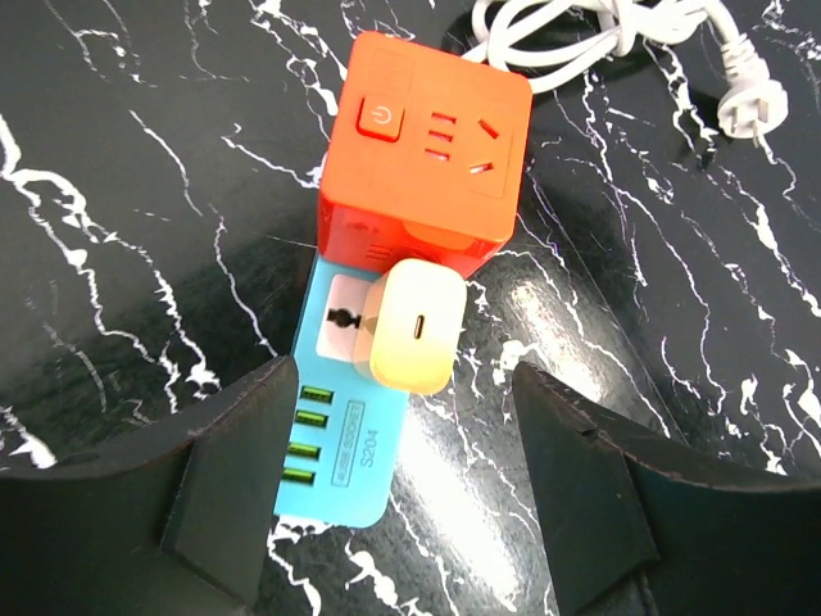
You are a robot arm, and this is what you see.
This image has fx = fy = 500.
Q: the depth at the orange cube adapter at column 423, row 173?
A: 14.8 centimeters.
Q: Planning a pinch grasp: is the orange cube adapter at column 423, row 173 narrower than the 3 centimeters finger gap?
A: no
